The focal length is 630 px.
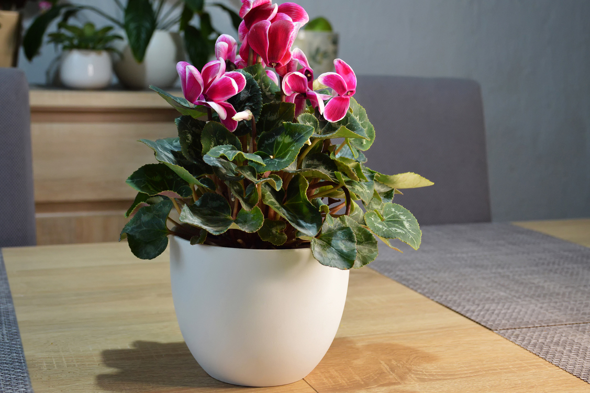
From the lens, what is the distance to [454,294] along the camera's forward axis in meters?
0.77

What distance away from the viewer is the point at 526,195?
3.09 m

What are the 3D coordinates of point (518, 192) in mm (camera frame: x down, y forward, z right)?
(-20, 3077, 1083)

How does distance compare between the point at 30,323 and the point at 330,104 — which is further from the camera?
the point at 30,323

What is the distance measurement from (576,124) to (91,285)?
2.87 meters

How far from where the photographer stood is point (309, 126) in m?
0.45

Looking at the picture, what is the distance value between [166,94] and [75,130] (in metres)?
1.68

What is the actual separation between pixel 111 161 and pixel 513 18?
76.8 inches

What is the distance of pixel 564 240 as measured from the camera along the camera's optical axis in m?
1.09

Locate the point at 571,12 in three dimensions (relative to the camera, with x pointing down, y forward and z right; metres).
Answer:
(-0.87, 3.00, 1.31)

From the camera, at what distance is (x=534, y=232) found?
1.15 meters

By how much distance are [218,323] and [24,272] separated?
45 centimetres

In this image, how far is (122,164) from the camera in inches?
82.1

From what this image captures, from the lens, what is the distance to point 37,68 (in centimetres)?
228

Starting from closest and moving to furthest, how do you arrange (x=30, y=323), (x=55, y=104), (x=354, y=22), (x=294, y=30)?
(x=294, y=30) < (x=30, y=323) < (x=55, y=104) < (x=354, y=22)

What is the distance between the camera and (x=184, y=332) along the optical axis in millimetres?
516

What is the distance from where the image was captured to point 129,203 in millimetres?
2155

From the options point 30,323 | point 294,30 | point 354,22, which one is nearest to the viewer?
point 294,30

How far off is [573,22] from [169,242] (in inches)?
118

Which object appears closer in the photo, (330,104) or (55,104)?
(330,104)

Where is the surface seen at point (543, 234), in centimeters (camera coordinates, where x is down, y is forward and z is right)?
(7, 114, 45)

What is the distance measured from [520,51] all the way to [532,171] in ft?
1.90
